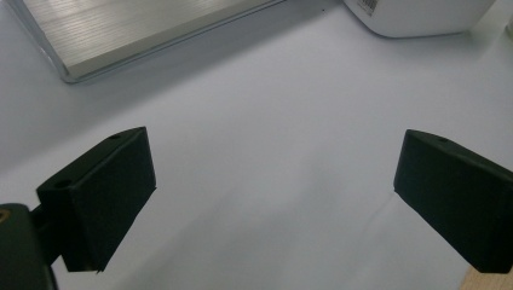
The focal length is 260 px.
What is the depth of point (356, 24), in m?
0.257
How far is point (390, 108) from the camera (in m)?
0.188
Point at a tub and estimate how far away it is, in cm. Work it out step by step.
Position in the image: (424, 15)
Edges: (358, 18), (480, 18)
Span in the image = 480 - 358 = 122 px
True span ≈ 10.8 cm
Distance from the camera = focal length * true span / span in the image = 260 * 10.8 / 122 = 23.0 cm
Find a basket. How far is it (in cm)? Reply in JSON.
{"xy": [150, 23], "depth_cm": 20.9}
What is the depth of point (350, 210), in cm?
13.8
